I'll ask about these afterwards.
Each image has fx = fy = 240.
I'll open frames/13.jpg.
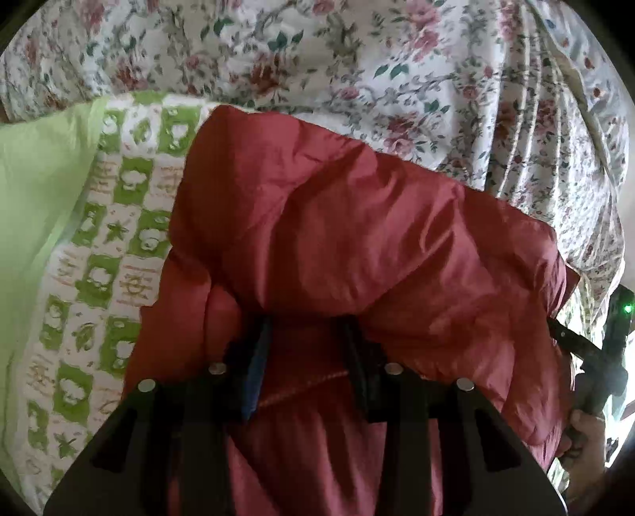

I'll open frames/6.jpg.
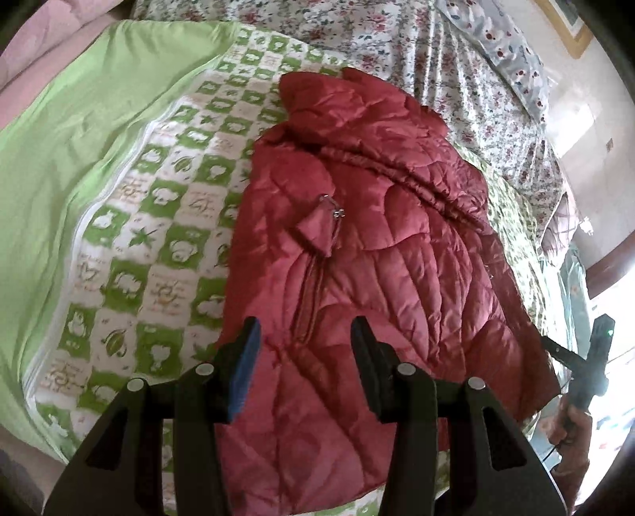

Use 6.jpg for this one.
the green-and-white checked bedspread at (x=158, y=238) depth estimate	18.0 centimetres
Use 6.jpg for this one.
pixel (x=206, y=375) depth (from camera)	7.1 centimetres
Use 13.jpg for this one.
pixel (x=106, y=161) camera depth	16.0 centimetres
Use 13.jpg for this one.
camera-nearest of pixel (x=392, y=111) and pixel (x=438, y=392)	Pixel (x=438, y=392)
